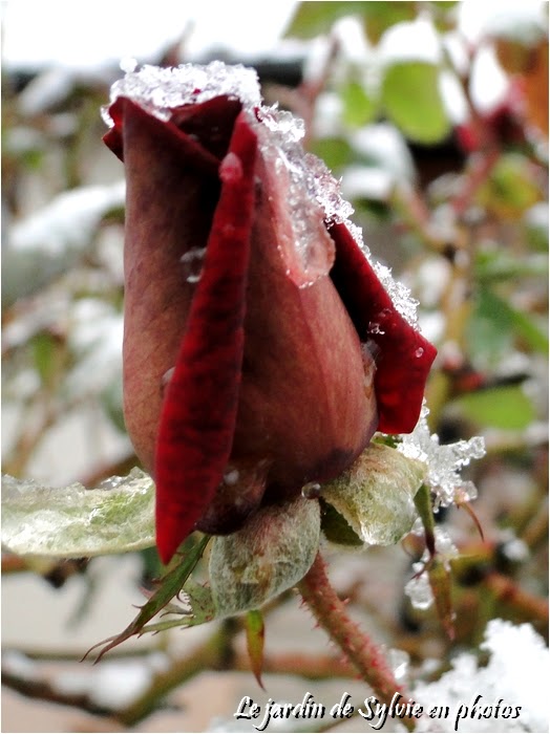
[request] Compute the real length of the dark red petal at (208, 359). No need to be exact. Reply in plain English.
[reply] The length of the dark red petal at (208, 359) is about 37 millimeters.
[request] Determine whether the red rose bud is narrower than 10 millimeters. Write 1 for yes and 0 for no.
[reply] 0
